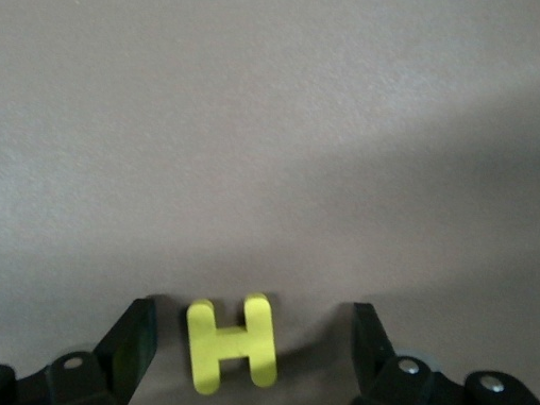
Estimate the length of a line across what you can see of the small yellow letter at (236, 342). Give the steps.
True size ≈ 2.9 cm
Opposite edges: (190, 348), (274, 339)
Apparent size = sqrt((274 - 190)^2 + (348 - 339)^2) = 84 px
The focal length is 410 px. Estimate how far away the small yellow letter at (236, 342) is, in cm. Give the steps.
Depth = focal length * true size / apparent size = 410 * 2.9 / 84 = 14.2 cm
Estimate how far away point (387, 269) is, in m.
0.156
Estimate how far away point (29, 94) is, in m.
0.149
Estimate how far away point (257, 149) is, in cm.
15.4
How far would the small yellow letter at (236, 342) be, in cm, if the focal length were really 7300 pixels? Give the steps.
Depth = focal length * true size / apparent size = 7300 * 2.9 / 84 = 252.0 cm
